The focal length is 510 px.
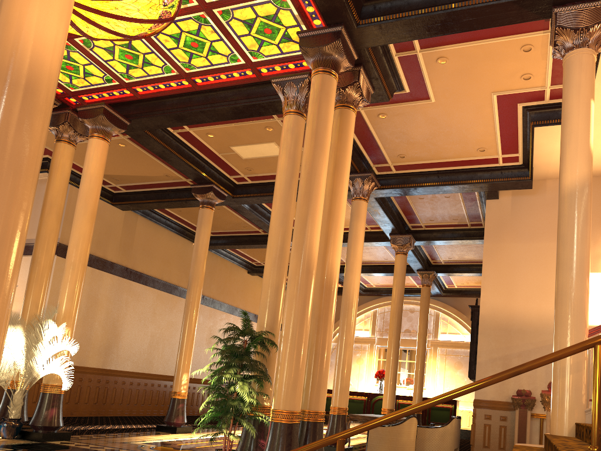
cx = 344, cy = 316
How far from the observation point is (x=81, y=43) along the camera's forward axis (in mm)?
7941

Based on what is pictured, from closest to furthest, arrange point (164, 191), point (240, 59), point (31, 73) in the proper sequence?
point (31, 73), point (240, 59), point (164, 191)

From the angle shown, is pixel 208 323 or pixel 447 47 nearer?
pixel 447 47

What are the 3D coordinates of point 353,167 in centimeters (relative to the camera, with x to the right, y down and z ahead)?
(22, -313, 1074)

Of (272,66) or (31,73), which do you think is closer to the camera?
(31,73)

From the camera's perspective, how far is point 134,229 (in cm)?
1530

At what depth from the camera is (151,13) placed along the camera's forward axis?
6.73m

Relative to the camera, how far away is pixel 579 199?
18.7 ft

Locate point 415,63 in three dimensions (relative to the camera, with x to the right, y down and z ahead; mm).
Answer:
(1078, -3835, 7747)

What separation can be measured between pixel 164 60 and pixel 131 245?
318 inches

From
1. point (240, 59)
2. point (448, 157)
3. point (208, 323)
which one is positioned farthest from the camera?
point (208, 323)

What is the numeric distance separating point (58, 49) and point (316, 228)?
3.83 m

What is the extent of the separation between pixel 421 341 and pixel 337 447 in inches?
575

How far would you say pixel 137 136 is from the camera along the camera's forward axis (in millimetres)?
10204

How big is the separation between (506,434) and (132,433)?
25.7ft

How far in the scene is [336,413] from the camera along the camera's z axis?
10284 mm

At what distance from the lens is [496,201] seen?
11714 mm

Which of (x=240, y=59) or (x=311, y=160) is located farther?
(x=240, y=59)

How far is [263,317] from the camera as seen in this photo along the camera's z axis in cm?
735

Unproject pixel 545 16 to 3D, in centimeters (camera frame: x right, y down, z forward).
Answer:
(244, -364, 621)

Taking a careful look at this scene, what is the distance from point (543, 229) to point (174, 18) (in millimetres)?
8303

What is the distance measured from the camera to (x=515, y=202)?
37.9 feet

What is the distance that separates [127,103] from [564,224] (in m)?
8.07
